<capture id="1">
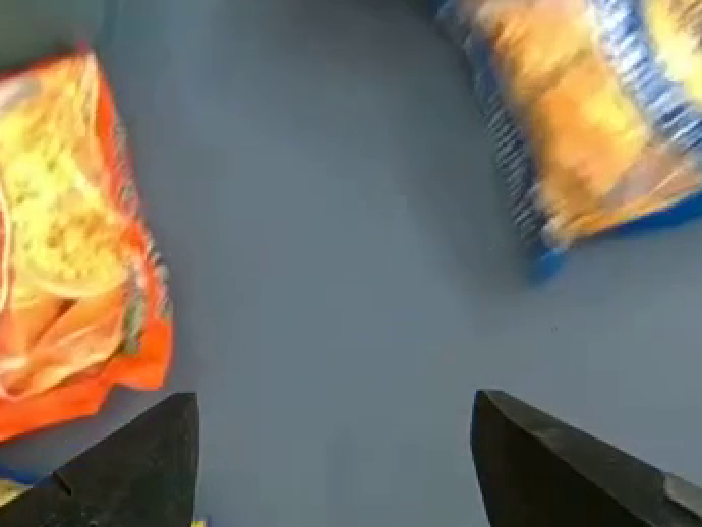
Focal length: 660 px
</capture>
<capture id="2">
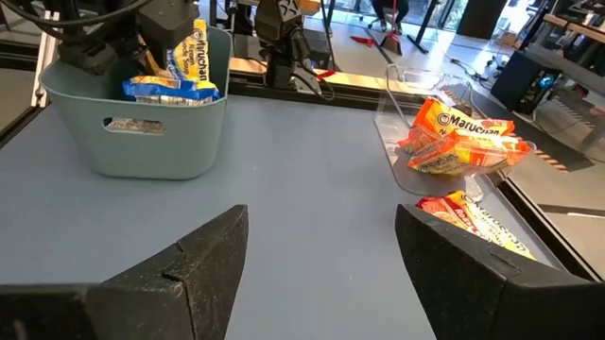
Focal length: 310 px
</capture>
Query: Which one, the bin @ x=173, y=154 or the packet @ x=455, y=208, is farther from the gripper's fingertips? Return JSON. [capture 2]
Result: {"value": "packet"}
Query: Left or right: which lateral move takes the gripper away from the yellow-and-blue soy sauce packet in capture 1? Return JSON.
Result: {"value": "left"}
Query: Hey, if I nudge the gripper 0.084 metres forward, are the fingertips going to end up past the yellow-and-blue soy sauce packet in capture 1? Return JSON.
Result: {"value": false}
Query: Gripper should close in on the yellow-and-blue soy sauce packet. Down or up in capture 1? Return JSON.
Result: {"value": "up"}
